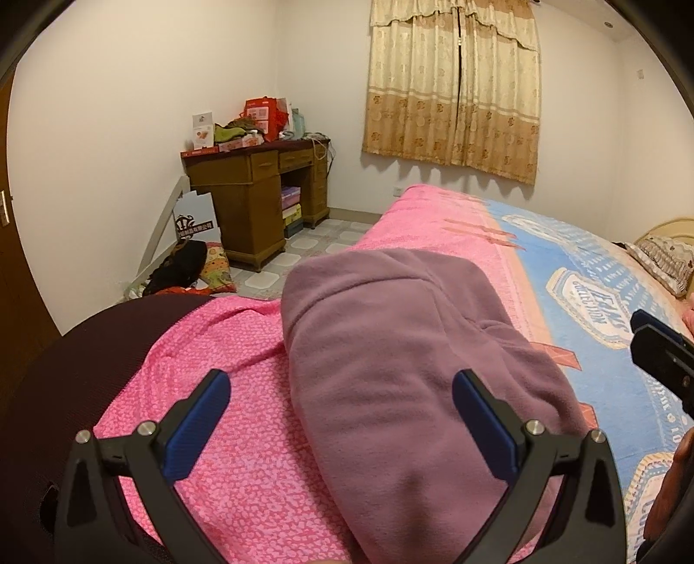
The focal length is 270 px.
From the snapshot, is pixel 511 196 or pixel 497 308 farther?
pixel 511 196

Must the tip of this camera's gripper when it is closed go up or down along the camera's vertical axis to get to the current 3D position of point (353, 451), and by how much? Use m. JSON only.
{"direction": "down", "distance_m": 0.050}

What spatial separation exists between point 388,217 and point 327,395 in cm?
65.1

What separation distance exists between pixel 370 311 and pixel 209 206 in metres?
1.501

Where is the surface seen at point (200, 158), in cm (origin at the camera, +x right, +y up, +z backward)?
(-79.1, 79.4, -121.3)

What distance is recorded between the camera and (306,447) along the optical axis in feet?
0.606

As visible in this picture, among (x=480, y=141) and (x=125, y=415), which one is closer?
(x=125, y=415)

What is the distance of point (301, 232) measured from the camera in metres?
2.040

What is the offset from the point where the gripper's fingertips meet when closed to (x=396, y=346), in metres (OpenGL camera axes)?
(0.036, 0.004, -0.028)

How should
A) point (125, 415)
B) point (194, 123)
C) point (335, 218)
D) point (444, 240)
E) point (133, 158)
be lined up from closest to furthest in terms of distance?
point (125, 415)
point (444, 240)
point (133, 158)
point (194, 123)
point (335, 218)

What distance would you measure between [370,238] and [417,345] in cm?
44.1

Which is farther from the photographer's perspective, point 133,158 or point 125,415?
point 133,158

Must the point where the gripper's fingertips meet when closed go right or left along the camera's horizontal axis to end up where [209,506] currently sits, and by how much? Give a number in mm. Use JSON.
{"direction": "left", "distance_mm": 94}

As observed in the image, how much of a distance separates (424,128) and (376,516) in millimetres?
2156

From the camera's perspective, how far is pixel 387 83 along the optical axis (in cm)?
151.0

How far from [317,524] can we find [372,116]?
2.235 m

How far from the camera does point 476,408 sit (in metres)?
0.081

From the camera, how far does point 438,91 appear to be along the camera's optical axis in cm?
142.6

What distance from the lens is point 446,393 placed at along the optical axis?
14.2cm

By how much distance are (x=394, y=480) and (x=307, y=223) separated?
2.096 meters

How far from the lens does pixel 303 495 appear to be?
0.501 ft

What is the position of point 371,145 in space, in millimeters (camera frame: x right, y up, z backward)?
(257, 1197, -1837)

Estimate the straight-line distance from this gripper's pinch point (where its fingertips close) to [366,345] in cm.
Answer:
3.5

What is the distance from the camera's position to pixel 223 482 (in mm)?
150

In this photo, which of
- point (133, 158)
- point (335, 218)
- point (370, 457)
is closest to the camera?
point (370, 457)

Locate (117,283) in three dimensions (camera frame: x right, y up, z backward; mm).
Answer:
(-1162, 70, -1031)

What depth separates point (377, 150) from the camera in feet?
6.043
